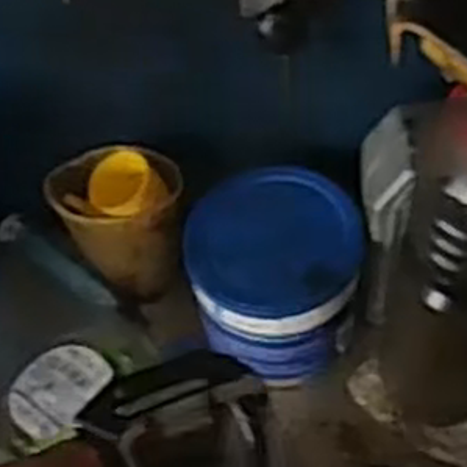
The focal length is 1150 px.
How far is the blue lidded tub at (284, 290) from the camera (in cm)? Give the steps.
Edges: (273, 167), (274, 386)
Real span ≈ 13.5 cm
Apparent span = √((274 - 273)² + (386 - 167)²) = 219 px
Distance from the camera = focal length · real span / apparent span = 1150 · 13.5 / 219 = 70.9 cm
